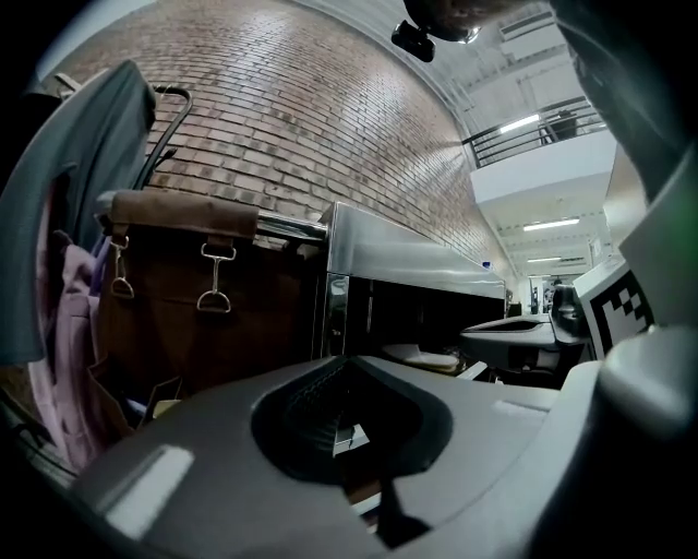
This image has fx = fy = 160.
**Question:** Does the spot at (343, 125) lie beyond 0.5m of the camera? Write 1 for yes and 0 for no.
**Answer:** 1

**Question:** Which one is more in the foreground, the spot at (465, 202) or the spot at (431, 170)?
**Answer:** The spot at (431, 170)

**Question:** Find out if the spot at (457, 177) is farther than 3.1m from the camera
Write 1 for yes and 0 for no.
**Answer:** 0

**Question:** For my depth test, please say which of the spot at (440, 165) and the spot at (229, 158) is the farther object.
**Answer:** The spot at (440, 165)

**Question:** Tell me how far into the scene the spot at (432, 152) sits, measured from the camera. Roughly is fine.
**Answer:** 1.3m

